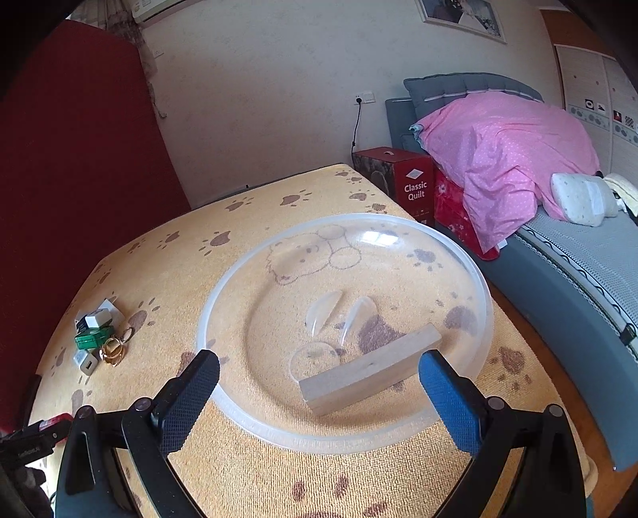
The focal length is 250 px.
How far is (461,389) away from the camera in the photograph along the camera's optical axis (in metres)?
0.073

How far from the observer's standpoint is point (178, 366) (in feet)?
0.628

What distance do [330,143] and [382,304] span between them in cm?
161.7

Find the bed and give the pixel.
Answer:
(566,247)

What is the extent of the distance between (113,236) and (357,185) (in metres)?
0.857

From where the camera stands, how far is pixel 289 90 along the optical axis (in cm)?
123.8

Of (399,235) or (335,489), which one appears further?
(399,235)

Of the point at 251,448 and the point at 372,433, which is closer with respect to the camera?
the point at 372,433

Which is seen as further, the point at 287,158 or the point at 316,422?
the point at 287,158

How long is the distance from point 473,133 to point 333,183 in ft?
3.025

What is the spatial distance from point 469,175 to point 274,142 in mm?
1205

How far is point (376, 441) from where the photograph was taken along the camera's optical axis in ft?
0.312

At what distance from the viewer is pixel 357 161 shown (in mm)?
1460

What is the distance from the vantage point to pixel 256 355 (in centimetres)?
18.8

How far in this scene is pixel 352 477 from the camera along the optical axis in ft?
0.347

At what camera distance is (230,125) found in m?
1.305

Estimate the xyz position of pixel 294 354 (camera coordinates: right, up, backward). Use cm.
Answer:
(-2.0, -5.6, -18.2)

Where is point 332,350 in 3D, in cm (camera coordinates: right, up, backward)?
(0.9, -5.1, -17.7)
